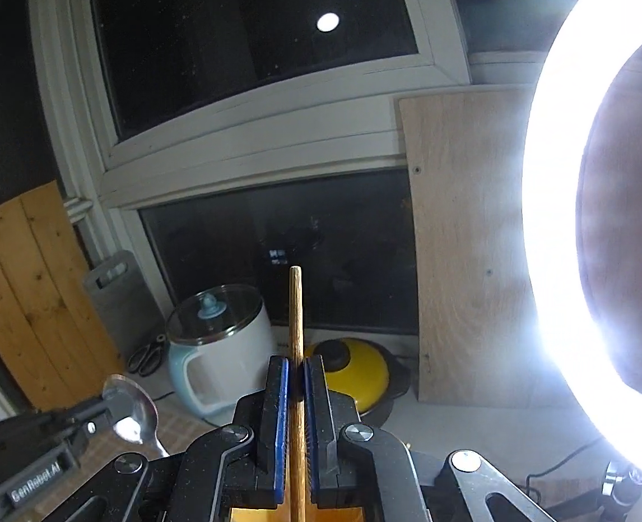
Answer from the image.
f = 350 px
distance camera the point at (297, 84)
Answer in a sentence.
The point at (297, 84) has a depth from the camera of 40.5 centimetres.
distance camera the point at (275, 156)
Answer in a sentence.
The point at (275, 156) has a depth from the camera of 45.8 centimetres.
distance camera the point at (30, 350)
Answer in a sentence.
The point at (30, 350) has a depth from the camera of 46.2 centimetres.
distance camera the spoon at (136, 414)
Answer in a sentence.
The spoon at (136, 414) has a depth from the camera of 19.1 centimetres.
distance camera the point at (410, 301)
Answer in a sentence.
The point at (410, 301) has a depth from the camera of 55.6 centimetres.
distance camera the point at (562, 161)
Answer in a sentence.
The point at (562, 161) has a depth from the camera of 12.7 centimetres.
